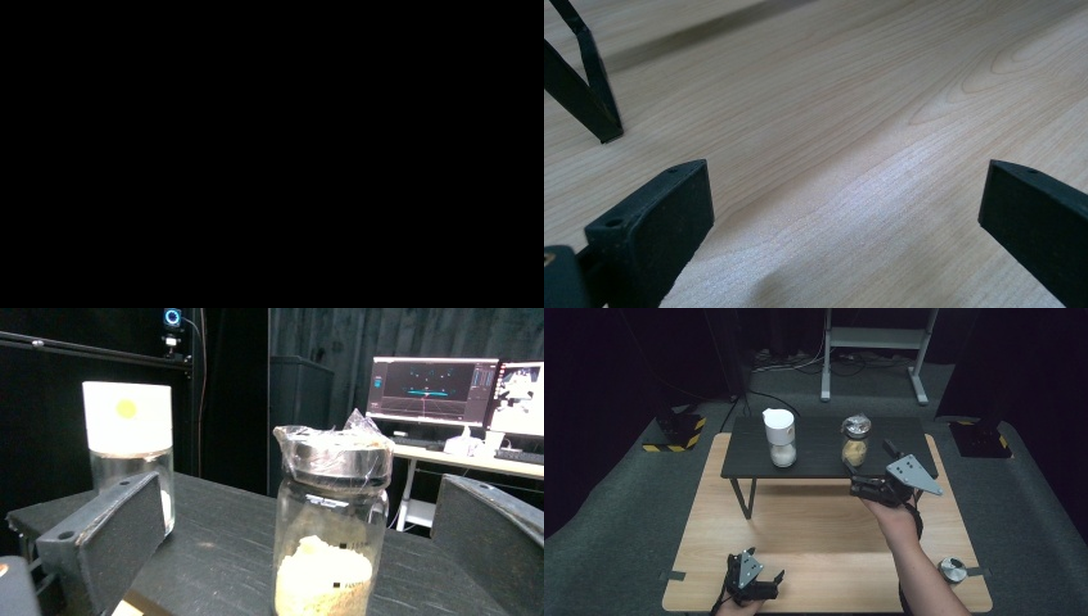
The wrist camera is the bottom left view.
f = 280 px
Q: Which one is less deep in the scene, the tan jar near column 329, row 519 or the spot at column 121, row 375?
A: tan jar near column 329, row 519
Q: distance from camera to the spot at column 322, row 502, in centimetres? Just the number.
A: 12.9
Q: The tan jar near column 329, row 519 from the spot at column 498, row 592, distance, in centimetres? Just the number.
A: 6.8
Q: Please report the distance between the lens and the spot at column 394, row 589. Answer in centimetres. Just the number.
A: 19.5
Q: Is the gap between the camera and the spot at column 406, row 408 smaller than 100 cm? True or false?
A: False.
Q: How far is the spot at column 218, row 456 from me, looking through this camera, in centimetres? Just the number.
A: 154.1
